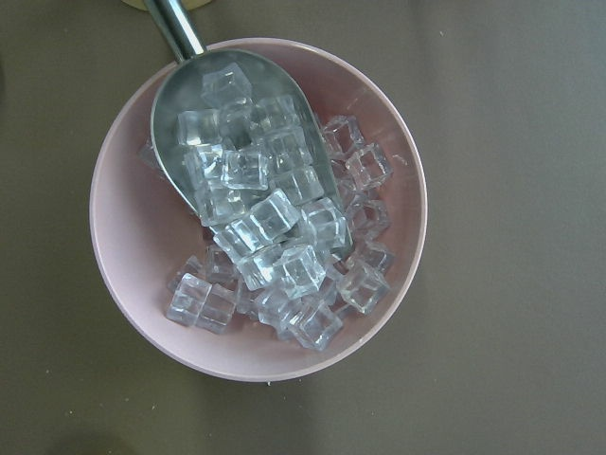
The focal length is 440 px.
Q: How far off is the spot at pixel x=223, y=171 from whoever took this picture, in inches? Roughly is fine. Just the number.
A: 10
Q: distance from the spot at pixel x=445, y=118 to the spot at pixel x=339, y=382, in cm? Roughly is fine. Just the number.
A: 22
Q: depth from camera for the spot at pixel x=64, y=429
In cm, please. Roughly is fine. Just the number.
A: 37
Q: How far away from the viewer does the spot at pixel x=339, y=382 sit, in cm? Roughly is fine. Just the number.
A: 34
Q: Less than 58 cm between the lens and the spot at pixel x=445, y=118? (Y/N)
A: Y
